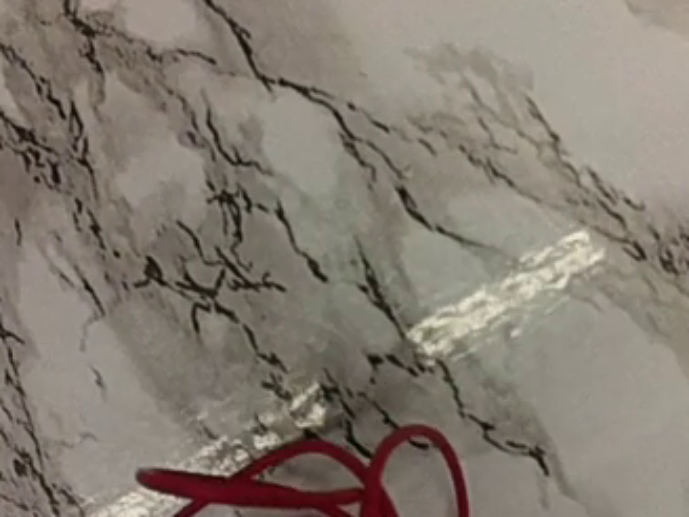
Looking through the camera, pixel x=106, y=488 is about 12.2 cm away.
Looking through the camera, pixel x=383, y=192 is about 12.9 cm away.
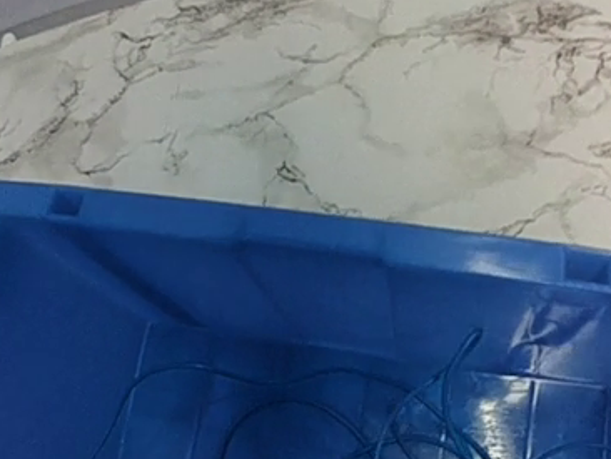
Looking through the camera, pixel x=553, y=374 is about 19.6 cm away.
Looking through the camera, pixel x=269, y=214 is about 13.6 cm away.
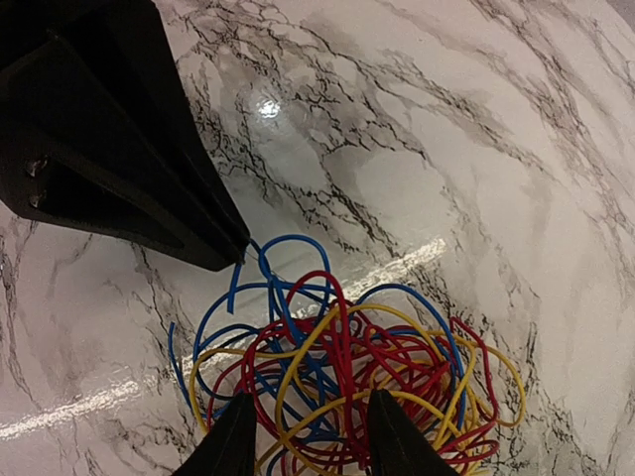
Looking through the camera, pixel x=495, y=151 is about 17.0 cm away.
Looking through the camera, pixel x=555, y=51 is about 19.0 cm away.
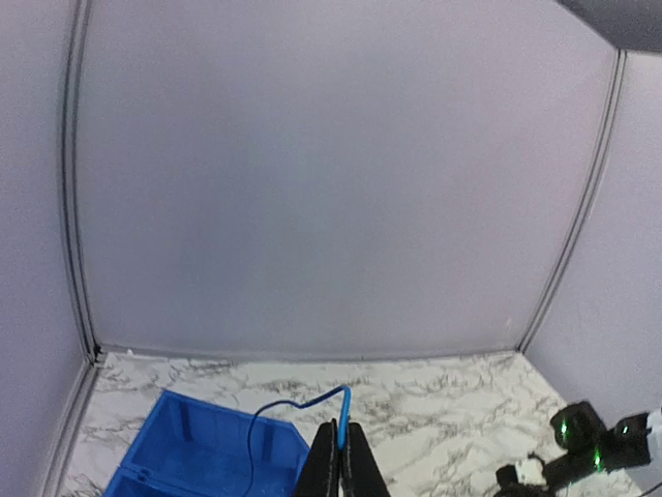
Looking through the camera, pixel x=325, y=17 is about 49.2 cm away.
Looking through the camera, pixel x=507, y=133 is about 66.4 cm away.
